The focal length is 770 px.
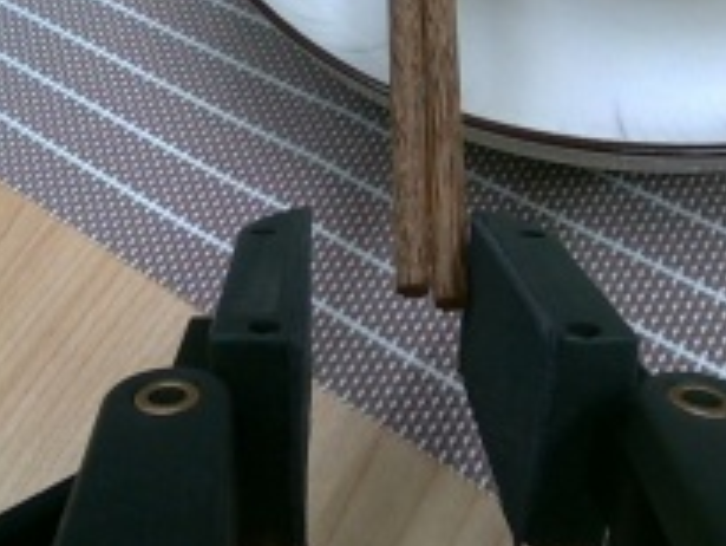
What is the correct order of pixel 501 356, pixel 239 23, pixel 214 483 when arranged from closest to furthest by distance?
pixel 214 483 → pixel 501 356 → pixel 239 23

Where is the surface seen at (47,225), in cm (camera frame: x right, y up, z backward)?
(-6.4, 1.0, -15.3)

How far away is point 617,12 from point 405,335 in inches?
3.11

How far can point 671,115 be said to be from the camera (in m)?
0.143

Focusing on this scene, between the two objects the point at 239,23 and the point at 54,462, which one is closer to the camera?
the point at 54,462

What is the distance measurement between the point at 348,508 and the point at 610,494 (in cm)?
5.7

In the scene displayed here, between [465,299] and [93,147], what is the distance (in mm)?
98

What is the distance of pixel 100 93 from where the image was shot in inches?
6.56

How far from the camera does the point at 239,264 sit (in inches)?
3.50

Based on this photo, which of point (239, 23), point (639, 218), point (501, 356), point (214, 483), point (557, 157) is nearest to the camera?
point (214, 483)

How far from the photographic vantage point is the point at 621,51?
0.497ft

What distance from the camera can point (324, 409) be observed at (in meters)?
0.133

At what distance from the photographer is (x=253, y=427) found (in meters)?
0.077

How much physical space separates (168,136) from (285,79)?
0.092 feet

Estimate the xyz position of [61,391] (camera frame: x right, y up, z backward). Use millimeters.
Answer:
(-55, -22, -137)

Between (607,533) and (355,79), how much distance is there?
0.218ft

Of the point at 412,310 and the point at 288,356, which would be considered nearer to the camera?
the point at 288,356

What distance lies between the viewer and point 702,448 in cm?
6.6

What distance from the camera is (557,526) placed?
80 mm

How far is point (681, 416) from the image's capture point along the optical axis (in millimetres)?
69

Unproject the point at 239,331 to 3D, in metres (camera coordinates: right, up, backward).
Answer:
(-0.012, -0.006, -0.075)

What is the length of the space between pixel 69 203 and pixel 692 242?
12.1 cm

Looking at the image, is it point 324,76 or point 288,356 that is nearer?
point 288,356
